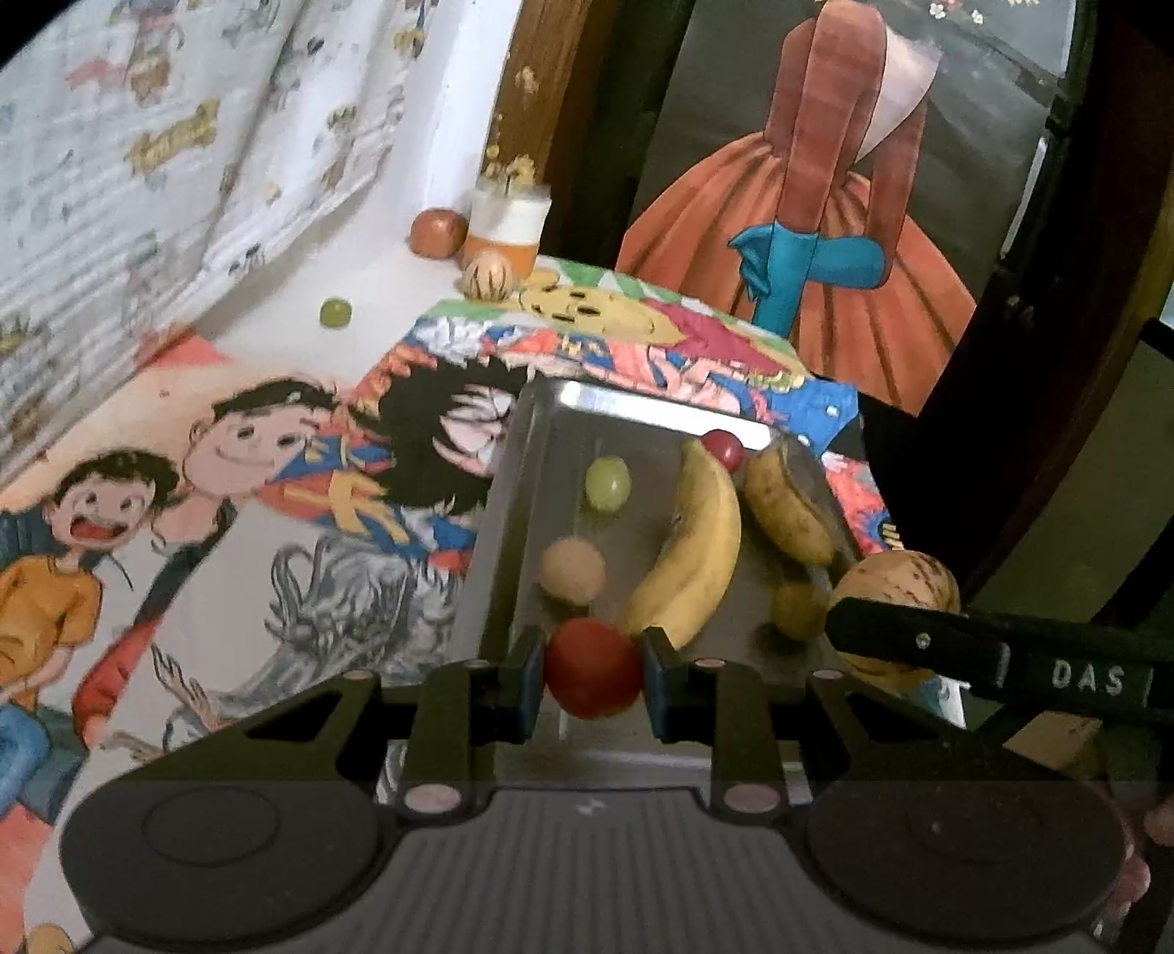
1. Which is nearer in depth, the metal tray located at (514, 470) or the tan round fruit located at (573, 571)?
tan round fruit
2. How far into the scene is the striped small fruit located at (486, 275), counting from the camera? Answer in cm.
45.9
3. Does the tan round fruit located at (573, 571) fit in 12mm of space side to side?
No
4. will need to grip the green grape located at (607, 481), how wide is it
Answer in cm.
2.5
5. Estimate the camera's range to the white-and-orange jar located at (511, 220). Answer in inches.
19.2
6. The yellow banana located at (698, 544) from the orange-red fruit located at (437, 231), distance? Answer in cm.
48.5
